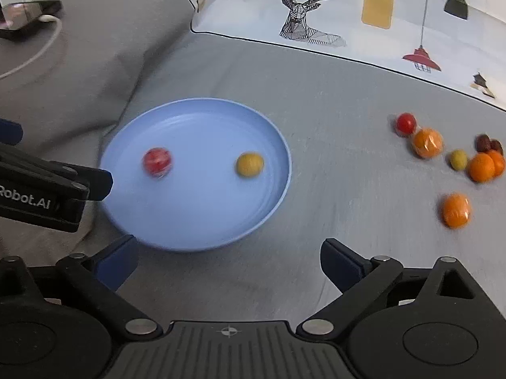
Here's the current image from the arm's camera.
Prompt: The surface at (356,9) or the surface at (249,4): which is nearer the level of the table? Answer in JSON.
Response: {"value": "surface at (249,4)"}

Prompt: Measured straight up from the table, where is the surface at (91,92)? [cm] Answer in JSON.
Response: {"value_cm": 7.7}

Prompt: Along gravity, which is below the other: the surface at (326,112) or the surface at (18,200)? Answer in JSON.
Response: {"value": "surface at (326,112)"}

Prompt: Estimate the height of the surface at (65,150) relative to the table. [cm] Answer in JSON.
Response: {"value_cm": 4.0}

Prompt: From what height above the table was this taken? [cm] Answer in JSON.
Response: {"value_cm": 25.6}

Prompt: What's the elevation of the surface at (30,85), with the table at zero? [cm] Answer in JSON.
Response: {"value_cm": 12.4}

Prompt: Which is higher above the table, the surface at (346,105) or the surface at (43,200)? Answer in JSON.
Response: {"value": "surface at (43,200)"}

